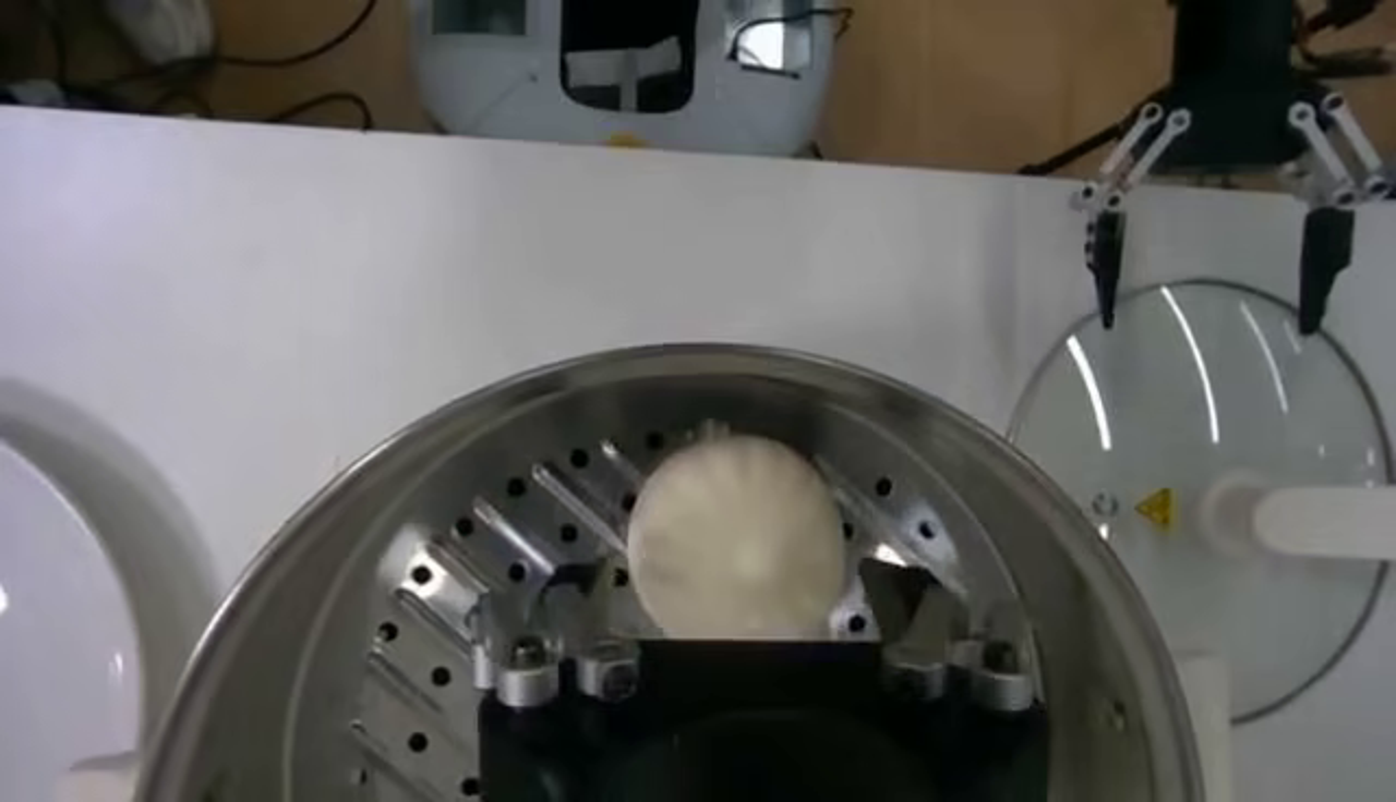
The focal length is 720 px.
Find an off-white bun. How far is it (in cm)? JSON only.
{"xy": [733, 539], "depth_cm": 22.6}
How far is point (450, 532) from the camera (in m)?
0.253
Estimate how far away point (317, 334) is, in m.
0.387
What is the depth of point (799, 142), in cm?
99.9
